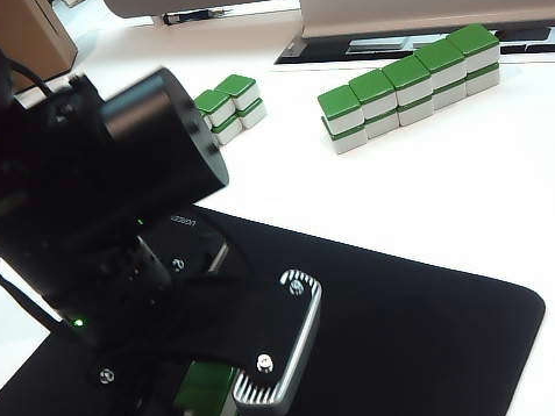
Distance (the brown cardboard box at column 8, row 15, the spot at column 23, row 143) (mm)	771
the brown cardboard box at column 8, row 15 distance to camera (mm)	852
distant one of the spot at column 23, row 143, the spot at column 236, row 64	spot at column 236, row 64
which nearer the spot at column 33, row 238 vs the spot at column 50, row 388	spot at column 33, row 238
measured depth of the spot at column 90, row 31 (mm)	1055
the spot at column 474, row 382 camera distance (mm)	318
distance camera to the spot at column 372, row 189 (mm)	469
